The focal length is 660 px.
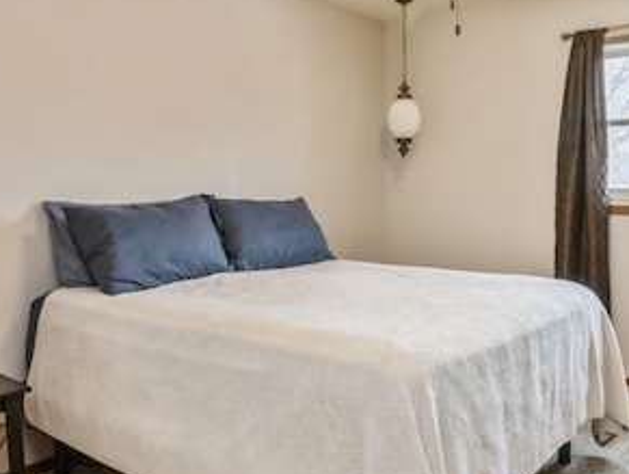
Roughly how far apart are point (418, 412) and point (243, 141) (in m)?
2.47

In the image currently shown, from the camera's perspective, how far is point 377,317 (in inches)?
84.2

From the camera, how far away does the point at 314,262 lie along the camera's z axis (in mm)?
3628

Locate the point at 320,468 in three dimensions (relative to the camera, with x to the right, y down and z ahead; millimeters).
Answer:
(15, 596, 1722)

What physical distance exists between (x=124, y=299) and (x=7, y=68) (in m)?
1.07

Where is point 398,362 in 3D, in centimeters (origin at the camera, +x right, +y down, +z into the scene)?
(21, 31, 167)

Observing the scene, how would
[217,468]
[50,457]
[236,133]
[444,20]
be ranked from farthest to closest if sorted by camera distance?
[444,20] → [236,133] → [50,457] → [217,468]

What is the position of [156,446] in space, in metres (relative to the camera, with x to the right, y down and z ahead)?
(-0.51, 0.68, 2.16)

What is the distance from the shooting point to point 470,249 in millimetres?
4555

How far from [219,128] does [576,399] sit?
2.22 meters

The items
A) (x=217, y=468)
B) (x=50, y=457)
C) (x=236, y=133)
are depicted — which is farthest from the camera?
(x=236, y=133)

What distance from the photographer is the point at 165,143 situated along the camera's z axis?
131 inches

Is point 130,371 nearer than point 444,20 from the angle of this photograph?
Yes

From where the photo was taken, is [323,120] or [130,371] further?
[323,120]

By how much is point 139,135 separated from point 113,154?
0.18 m

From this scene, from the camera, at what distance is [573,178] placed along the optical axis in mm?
4000

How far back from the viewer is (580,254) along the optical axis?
158 inches

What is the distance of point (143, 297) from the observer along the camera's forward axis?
98.6 inches

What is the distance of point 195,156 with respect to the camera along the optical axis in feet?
11.5

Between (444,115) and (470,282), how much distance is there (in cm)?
209

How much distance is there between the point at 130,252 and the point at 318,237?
128cm

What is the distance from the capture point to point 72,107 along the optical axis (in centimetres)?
291

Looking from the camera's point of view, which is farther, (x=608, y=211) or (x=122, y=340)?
(x=608, y=211)
